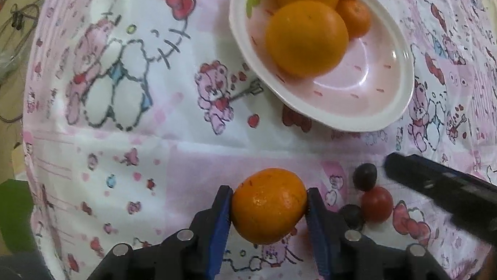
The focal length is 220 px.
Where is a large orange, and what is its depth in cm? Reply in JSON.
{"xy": [267, 205], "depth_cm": 9.9}
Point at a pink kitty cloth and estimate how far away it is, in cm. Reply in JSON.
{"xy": [147, 109], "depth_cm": 12.9}
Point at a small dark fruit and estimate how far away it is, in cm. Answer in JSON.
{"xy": [366, 173], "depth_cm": 17.3}
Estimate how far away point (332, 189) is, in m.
0.176
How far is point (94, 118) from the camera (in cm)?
11.5
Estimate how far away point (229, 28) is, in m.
0.166
